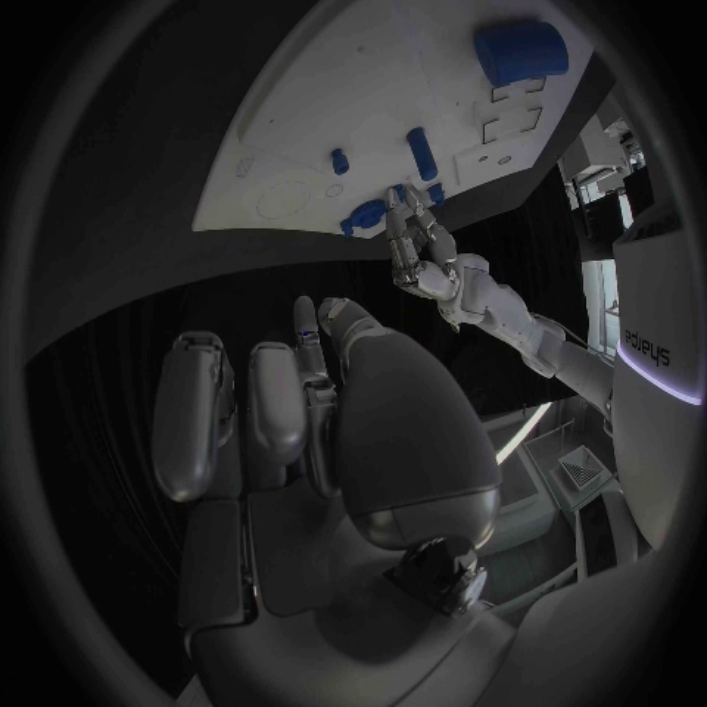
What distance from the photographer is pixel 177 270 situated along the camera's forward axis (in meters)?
0.20

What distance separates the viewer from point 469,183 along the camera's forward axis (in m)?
0.27

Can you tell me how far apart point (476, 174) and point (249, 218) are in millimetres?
341

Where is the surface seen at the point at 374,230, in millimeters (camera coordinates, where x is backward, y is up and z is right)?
(-403, 215, 56)

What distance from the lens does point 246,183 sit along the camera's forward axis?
135 millimetres

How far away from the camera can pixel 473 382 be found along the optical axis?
1.22m

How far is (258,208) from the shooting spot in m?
0.18

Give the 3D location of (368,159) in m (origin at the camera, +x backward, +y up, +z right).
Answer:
(-0.157, 0.149, 0.019)

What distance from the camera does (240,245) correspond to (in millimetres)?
242

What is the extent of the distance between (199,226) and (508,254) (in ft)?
5.20

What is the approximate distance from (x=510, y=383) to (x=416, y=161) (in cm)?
162.9

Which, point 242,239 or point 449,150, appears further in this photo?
point 242,239

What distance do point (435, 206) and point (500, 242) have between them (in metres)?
1.10

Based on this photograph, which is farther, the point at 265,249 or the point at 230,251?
the point at 265,249

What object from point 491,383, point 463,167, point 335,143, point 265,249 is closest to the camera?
point 335,143

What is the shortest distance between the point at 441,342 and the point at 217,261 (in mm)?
1147

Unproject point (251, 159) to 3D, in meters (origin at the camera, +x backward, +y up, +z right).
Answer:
(-0.114, 0.119, -0.076)

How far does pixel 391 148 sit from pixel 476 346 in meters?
1.27

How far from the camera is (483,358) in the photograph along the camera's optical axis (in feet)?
3.79

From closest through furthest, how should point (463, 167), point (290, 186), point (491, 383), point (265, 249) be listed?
1. point (290, 186)
2. point (463, 167)
3. point (265, 249)
4. point (491, 383)

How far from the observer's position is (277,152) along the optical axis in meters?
0.11

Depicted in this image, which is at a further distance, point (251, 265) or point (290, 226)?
point (251, 265)

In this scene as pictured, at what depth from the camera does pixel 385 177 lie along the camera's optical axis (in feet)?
0.67
